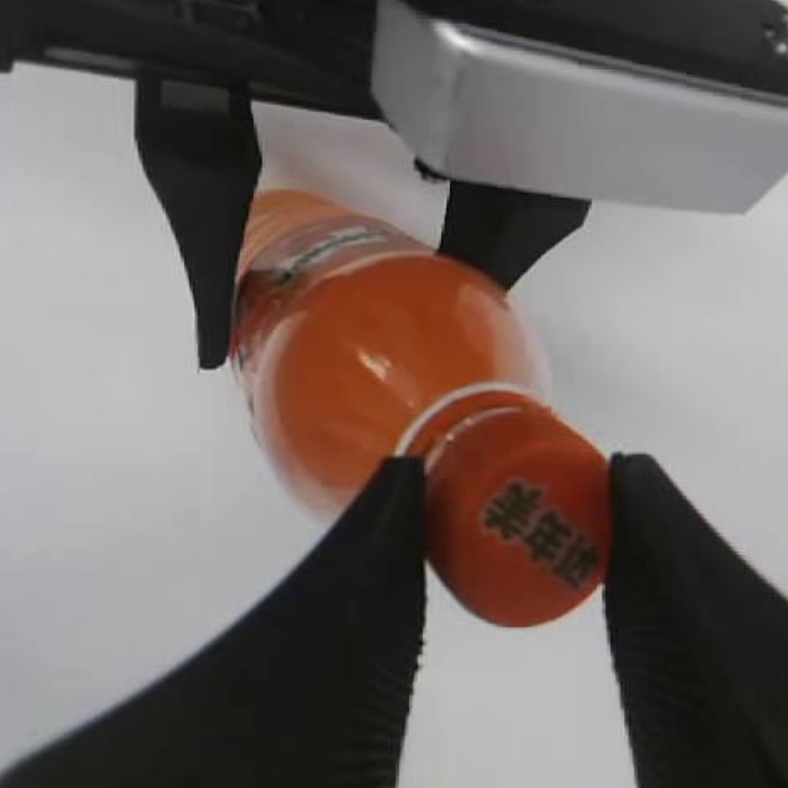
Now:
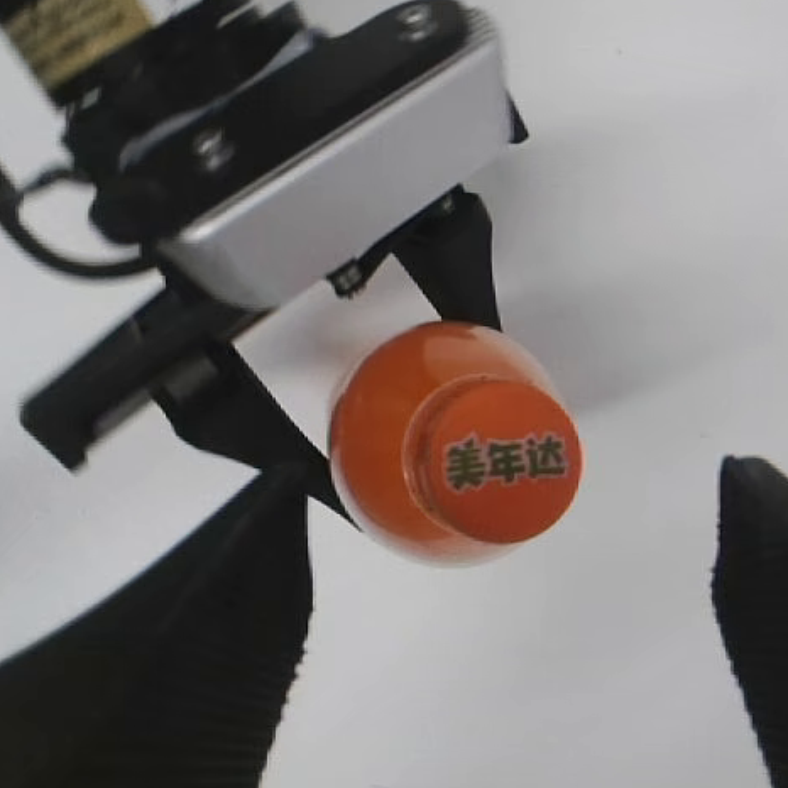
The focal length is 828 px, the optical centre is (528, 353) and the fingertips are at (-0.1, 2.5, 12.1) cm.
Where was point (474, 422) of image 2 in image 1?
[555, 478]
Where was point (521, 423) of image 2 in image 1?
[585, 516]
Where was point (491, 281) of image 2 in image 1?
[527, 267]
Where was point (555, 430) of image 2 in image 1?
[603, 538]
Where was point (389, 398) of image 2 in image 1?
[411, 324]
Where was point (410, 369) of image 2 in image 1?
[438, 307]
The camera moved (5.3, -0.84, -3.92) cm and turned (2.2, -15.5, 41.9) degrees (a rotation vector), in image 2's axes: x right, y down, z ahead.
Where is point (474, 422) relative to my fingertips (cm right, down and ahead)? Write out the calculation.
Match in image 1: (555, 478)
Lens distortion: small
Without the rotation = (555, 478) rotated by (-2.2, 15.5, -41.9) degrees = (863, 381)
Shift in x = 863 − 474 = 389 px
Pixels from centre = 863 − 528 = 335 px
Depth = (focal length × move right − pixels from centre × move ahead) / shift = (828 × 5.3 − 335 × (-3.92)) / 389 = (4388.4 − (-1313.2)) / 389 = 5701.6 / 389 = 14.7 cm
Right of the camera = (x − centre x) × depth / focal length = (474 − 528) × 14.7 / 828 = -1.0 cm
Down from the camera = (y − centre y) × depth / focal length = (422 − 353) × 14.7 / 828 = 1.2 cm
From the fingertips = (right, down, depth) − fingertips = (-1.0, 1.2, 14.7) − (-0.1, 2.5, 12.1) = (-0.9, -1.3, 2.6) cm
If I closed now, would that point be between the fingertips? no
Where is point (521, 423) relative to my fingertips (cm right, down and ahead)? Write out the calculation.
Match in image 1: (585, 516)
Lens distortion: small
Without the rotation = (585, 516) rotated by (-2.2, 15.5, -41.9) degrees = (918, 390)
Shift in x = 918 − 521 = 397 px
Pixels from centre = 918 − 528 = 390 px
Depth = (focal length × move right − pixels from centre × move ahead) / shift = (828 × 5.3 − 390 × (-3.92)) / 397 = (4388.4 − (-1528.8)) / 397 = 5917.2 / 397 = 14.9 cm
Right of the camera = (x − centre x) × depth / focal length = (521 − 528) × 14.9 / 828 = -0.1 cm
Down from the camera = (y − centre y) × depth / focal length = (423 − 353) × 14.9 / 828 = 1.3 cm
From the fingertips = (right, down, depth) − fingertips = (-0.1, 1.3, 14.9) − (-0.1, 2.5, 12.1) = (0.0, -1.2, 2.8) cm
If I closed now, would that point be between the fingertips? no
